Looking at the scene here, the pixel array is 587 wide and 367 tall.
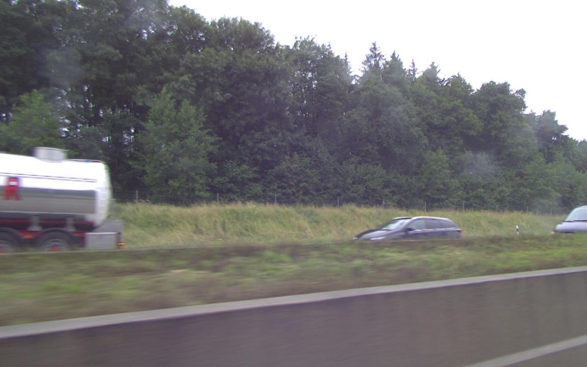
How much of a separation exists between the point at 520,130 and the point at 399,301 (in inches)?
2709

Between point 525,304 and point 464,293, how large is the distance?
0.76 m

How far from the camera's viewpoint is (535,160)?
58548 millimetres

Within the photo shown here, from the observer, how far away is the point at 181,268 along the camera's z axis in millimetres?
3844

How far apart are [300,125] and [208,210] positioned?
25.6 metres

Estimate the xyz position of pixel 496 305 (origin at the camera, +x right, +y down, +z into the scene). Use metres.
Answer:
(1.71, 0.98, 3.38)

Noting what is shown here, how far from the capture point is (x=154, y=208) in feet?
45.8

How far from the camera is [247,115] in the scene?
4462cm

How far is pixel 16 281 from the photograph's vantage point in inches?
131

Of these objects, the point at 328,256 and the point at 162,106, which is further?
the point at 162,106

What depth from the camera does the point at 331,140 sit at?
176 ft

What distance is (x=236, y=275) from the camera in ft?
11.7

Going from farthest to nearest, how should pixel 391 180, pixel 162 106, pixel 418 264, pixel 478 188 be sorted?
pixel 478 188 → pixel 391 180 → pixel 162 106 → pixel 418 264

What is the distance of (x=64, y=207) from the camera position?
12842mm

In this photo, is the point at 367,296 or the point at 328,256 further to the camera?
the point at 328,256

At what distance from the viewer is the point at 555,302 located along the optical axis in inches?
149

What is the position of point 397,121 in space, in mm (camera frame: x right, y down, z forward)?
(13202, -7512, 52774)

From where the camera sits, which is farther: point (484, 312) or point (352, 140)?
point (352, 140)

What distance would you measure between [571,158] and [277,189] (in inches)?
2419

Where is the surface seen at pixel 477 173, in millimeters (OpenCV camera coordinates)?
(24526, -1218, 54585)

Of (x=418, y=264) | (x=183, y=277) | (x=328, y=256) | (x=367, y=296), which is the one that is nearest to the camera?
(x=367, y=296)

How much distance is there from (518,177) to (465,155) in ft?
26.4

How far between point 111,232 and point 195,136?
88.4ft
